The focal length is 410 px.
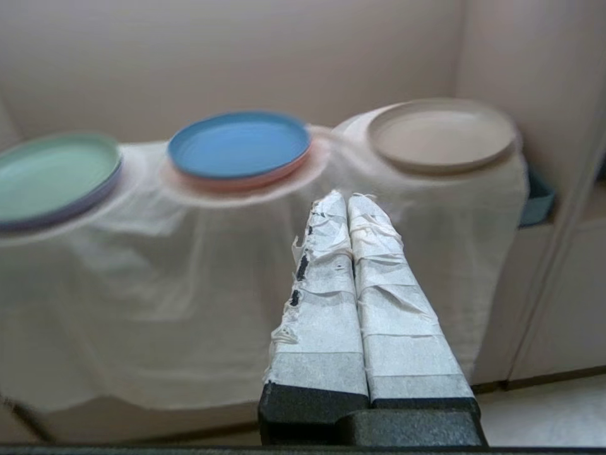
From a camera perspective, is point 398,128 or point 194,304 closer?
point 194,304

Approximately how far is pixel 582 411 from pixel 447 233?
1.674 ft

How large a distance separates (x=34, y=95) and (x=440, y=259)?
709 millimetres

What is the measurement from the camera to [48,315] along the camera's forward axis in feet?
1.566

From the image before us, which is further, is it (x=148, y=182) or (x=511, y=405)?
(x=511, y=405)

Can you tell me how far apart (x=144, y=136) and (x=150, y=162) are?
0.203 m

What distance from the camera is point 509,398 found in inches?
29.59

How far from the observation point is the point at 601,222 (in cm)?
53.2

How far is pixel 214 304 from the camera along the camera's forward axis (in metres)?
0.490

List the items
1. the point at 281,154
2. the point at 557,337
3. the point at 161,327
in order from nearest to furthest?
1. the point at 161,327
2. the point at 281,154
3. the point at 557,337

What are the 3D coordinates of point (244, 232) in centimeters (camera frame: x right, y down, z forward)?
(-6.8, 0.6, 48.7)

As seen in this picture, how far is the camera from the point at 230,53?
0.700 metres

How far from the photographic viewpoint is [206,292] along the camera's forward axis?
0.488m

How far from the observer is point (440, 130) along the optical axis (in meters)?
0.598

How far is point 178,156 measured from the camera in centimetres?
56.0

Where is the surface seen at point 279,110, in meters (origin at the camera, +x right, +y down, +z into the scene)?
(-0.041, -0.212, 0.755)

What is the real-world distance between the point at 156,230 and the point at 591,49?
0.521 m

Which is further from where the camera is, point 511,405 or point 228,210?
point 511,405

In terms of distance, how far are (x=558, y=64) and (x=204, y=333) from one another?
0.530 metres

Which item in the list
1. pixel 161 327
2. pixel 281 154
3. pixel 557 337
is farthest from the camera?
pixel 557 337

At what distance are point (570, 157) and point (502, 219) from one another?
0.344 ft

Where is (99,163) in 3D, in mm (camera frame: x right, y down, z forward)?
(-279, -88, 570)

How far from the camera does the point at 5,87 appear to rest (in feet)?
2.275
